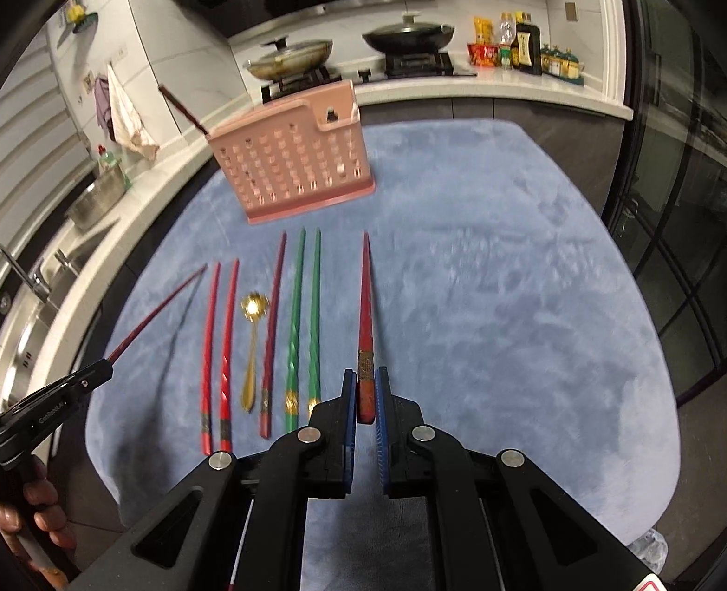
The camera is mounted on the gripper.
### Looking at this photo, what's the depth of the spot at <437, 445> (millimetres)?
Approximately 65 mm.

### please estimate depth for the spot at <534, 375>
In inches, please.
I'd say 7.1 in.

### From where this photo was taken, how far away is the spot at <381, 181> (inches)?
Looks like 14.9 in.

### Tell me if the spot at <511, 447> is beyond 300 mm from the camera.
no

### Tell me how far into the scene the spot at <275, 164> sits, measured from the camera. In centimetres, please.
About 31.7 cm.

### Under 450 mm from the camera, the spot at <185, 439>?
yes

